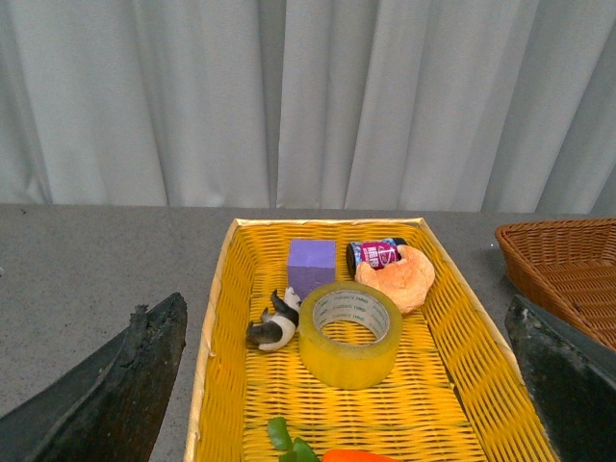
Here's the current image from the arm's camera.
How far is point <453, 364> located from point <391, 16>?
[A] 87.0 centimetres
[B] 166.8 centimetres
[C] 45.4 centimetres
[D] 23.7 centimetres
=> C
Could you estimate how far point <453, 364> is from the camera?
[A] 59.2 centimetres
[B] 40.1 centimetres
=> B
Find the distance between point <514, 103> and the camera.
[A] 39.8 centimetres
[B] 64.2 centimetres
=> B
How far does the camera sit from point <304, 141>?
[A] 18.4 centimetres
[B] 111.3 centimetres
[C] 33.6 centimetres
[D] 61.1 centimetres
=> D
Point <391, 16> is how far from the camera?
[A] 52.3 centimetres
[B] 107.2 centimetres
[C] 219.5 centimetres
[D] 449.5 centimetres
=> A
